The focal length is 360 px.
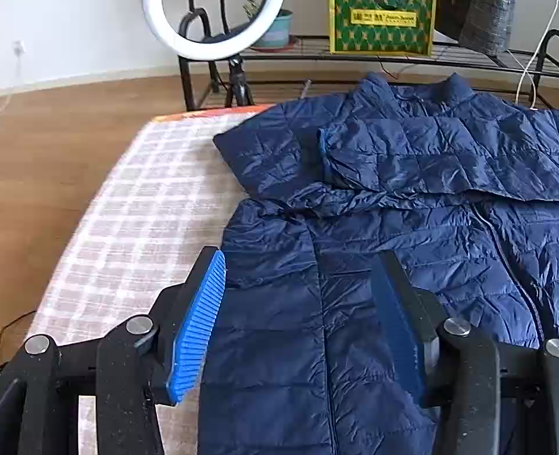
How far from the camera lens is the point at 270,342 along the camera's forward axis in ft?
0.954

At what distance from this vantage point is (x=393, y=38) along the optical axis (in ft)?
3.081

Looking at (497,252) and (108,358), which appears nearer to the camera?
(108,358)

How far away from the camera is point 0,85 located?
163.3 cm

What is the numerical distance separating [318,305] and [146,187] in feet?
1.028

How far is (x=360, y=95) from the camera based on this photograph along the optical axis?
1.853ft

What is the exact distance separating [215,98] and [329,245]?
3.595 ft

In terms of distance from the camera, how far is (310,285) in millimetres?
330

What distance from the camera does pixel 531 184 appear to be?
372 millimetres

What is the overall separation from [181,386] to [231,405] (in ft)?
0.691

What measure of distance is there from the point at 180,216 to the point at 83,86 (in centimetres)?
161.8

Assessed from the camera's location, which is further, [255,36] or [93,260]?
[255,36]

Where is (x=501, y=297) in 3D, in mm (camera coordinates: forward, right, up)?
(279, 200, -72)

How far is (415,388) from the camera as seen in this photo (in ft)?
0.224

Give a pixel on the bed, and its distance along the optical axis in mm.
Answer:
(131,218), 449 mm

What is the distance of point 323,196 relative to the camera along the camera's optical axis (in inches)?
15.55

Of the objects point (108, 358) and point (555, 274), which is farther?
point (555, 274)

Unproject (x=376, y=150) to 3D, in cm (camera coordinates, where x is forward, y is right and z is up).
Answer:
(44.2, 12.6, 9.7)
